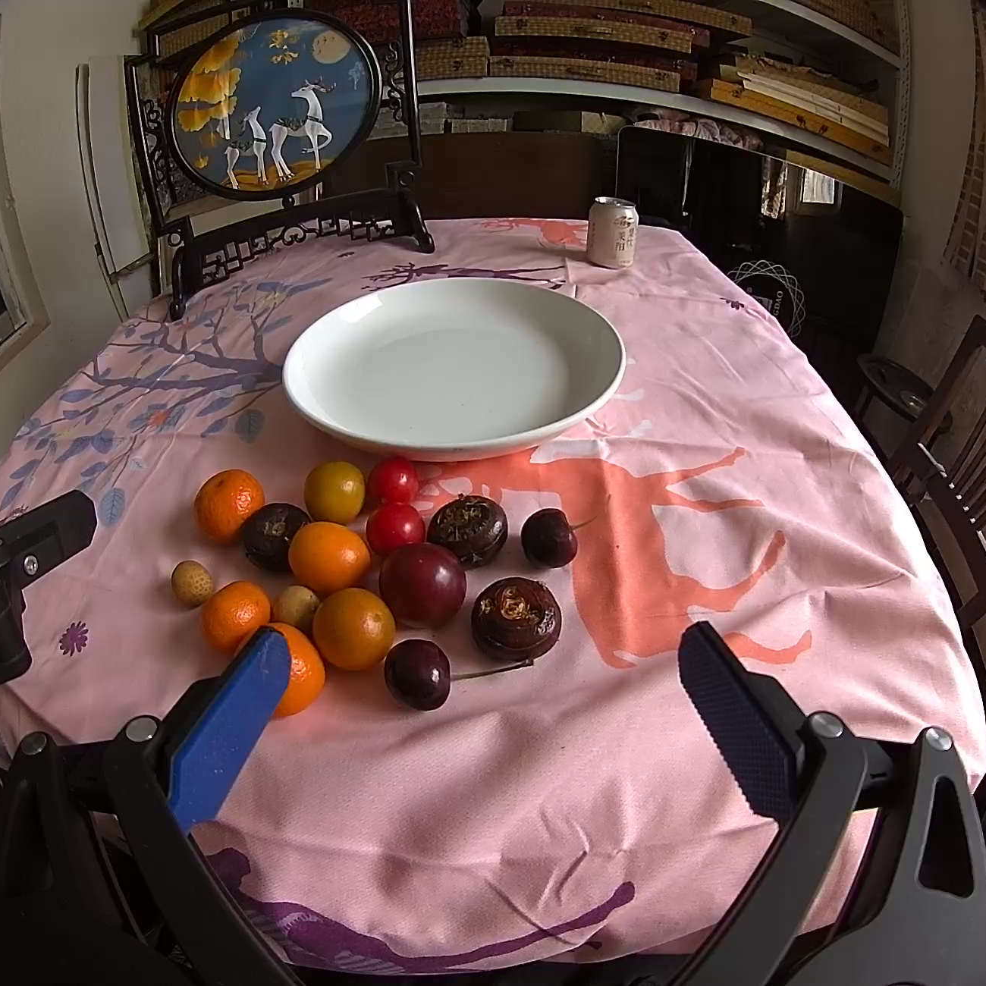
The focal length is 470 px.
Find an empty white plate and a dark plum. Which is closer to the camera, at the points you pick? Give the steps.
Empty white plate: pixel (452, 372), depth ≈ 35.0 cm
Dark plum: pixel (422, 585), depth ≈ 19.8 cm
Compare the depths: 19.8 < 35.0
Closer: dark plum
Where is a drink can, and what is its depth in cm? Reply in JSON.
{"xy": [613, 230], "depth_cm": 50.2}
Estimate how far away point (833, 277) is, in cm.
117.6
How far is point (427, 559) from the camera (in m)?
0.202
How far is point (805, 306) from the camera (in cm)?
108.5
